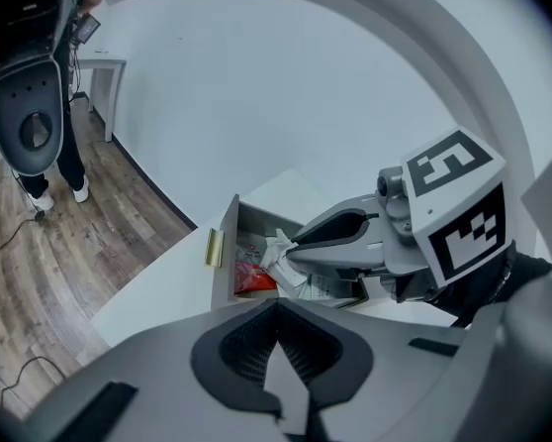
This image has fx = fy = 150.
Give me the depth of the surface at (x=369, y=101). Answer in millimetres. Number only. 372
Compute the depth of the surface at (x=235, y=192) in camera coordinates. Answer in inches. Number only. 28.0
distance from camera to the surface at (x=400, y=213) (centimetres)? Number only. 9.7
